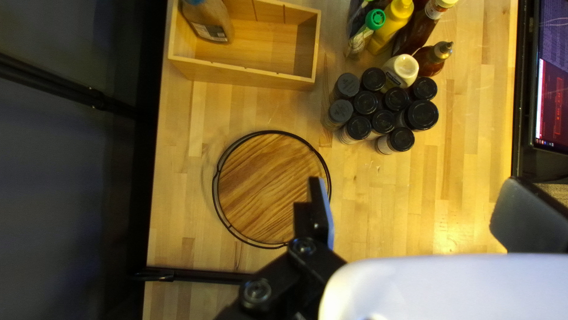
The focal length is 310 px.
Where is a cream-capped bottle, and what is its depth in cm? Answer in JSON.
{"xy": [401, 70], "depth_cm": 53.7}
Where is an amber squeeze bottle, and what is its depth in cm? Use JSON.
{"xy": [430, 59], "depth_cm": 53.9}
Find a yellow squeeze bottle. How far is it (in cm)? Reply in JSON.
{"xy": [390, 27], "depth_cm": 56.2}
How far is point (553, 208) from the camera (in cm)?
11.9
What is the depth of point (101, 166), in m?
0.736
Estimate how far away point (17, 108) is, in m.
0.518
